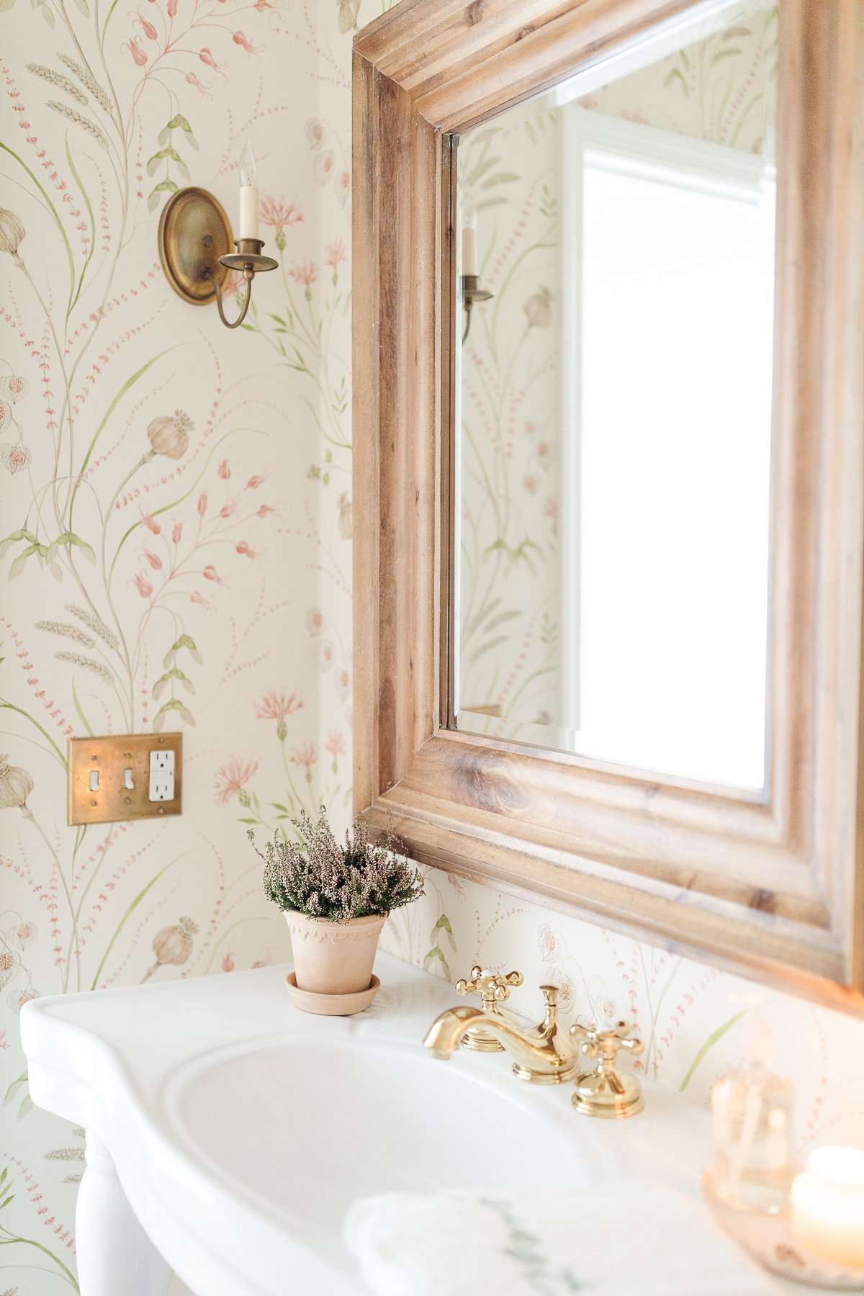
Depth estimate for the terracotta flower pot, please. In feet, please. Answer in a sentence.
The distance from the camera to the terracotta flower pot is 6.8 feet.
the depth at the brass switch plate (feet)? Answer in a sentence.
From the look of it, the brass switch plate is 7.7 feet from the camera.
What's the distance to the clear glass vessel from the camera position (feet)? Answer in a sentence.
The clear glass vessel appears at a camera distance of 5.2 feet.
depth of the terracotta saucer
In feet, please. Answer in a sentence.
The distance from the camera to the terracotta saucer is 6.8 feet.
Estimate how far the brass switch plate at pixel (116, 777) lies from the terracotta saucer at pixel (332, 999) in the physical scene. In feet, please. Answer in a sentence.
The distance of the terracotta saucer at pixel (332, 999) from the brass switch plate at pixel (116, 777) is about 1.6 feet.
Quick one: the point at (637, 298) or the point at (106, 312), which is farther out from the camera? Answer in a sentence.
Measured from the camera, the farther of the point at (106, 312) and the point at (637, 298) is the point at (106, 312).
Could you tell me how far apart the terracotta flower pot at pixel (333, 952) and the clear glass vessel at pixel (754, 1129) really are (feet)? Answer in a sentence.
The direct distance between the terracotta flower pot at pixel (333, 952) and the clear glass vessel at pixel (754, 1129) works out to 2.1 feet.
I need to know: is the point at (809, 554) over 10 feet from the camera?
no
